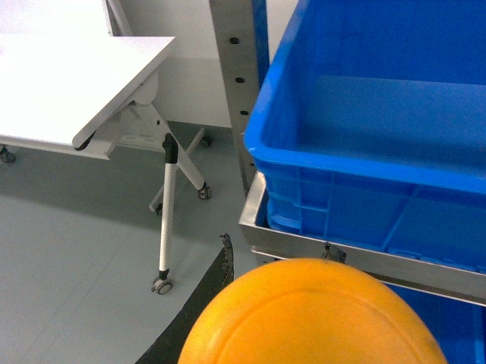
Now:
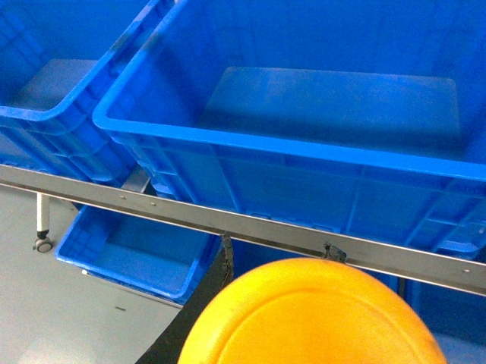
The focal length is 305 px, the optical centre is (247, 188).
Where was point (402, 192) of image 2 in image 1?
out of view
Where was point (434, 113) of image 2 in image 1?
out of view
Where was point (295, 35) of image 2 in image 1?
[413, 43]
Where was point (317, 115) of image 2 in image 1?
[437, 134]
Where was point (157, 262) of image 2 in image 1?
hidden
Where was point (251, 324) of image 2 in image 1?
moved
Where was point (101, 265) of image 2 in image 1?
hidden
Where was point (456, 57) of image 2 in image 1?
out of view
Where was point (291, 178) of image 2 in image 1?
out of view
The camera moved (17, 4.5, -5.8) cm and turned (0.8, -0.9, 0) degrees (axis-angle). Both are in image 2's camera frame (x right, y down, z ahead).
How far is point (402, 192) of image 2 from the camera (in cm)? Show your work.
Match in image 1: out of view, so can't triangulate
Depth ≈ 26.5 cm
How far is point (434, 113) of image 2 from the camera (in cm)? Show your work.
Match in image 1: out of view, so can't triangulate
Depth ≈ 44.9 cm
